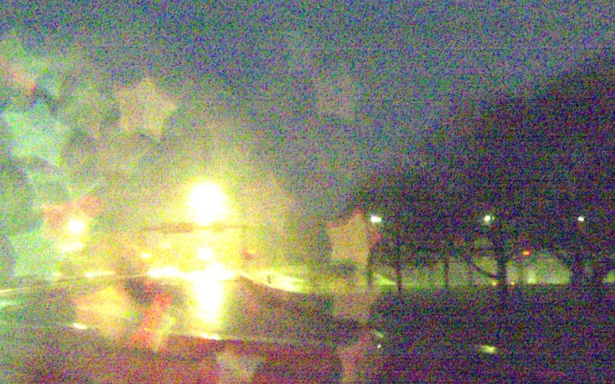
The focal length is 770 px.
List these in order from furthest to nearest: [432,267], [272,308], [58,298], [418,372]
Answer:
1. [58,298]
2. [432,267]
3. [272,308]
4. [418,372]

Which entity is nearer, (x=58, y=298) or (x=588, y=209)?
(x=588, y=209)

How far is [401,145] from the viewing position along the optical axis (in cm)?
4550

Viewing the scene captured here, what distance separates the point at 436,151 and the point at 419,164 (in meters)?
2.79

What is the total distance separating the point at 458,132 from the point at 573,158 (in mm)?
13208

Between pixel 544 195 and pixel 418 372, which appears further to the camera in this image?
pixel 544 195

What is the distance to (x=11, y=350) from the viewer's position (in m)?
5.16

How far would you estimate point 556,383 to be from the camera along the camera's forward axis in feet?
34.4

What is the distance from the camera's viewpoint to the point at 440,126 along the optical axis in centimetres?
4302

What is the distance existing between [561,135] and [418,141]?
15.1 metres

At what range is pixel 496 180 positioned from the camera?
30.5 metres

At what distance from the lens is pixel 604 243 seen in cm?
3269

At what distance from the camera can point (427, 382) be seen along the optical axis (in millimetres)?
10593

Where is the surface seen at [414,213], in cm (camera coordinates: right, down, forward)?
(622, 119, 4382)

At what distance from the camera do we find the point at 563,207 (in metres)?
29.5

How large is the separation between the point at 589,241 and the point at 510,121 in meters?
6.38

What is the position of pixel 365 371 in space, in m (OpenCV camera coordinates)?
(0.96, 2.82, 12.18)

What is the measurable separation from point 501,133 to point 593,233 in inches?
231

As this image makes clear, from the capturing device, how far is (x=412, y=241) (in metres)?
41.2

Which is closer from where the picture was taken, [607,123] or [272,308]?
[607,123]

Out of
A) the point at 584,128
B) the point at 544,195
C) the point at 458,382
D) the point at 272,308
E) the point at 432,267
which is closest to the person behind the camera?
the point at 458,382

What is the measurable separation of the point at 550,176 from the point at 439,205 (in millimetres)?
11696

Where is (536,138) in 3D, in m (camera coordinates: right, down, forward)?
(8.88, -2.00, 29.15)
